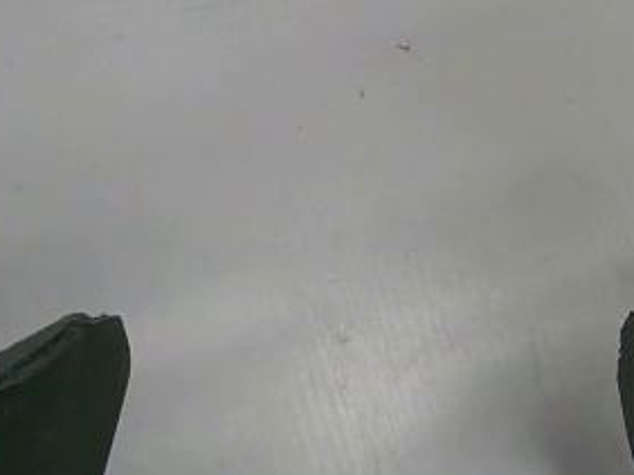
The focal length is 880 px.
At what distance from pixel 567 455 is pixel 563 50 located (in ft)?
0.56

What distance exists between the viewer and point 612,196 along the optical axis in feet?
1.20

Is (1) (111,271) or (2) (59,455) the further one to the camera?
(1) (111,271)

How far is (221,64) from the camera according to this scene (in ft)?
1.13

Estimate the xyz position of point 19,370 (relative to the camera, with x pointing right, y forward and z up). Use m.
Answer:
(-0.038, 0.116, -0.017)

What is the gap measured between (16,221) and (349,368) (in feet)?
0.44

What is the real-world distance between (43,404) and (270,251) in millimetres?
220

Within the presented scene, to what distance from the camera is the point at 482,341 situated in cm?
34.7

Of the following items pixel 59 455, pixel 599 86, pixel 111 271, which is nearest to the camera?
pixel 59 455

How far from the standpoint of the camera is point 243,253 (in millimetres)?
336

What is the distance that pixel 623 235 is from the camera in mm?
365

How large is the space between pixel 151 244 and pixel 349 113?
9.3 cm

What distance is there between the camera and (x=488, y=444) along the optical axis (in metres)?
0.34

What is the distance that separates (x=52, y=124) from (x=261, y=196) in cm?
8.1

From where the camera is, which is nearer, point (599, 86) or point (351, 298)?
point (351, 298)

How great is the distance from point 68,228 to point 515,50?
0.20 m

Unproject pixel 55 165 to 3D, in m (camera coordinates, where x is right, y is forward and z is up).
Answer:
(-0.096, 0.328, 0.026)

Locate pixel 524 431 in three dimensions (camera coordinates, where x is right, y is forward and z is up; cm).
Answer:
(8.2, 34.4, -7.6)

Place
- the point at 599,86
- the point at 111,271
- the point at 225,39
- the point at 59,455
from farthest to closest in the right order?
the point at 599,86 > the point at 225,39 > the point at 111,271 > the point at 59,455

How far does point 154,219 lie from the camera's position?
1.088 feet

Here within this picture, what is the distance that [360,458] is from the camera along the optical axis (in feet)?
1.09

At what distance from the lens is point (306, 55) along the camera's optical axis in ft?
1.16

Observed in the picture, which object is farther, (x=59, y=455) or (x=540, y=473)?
(x=540, y=473)
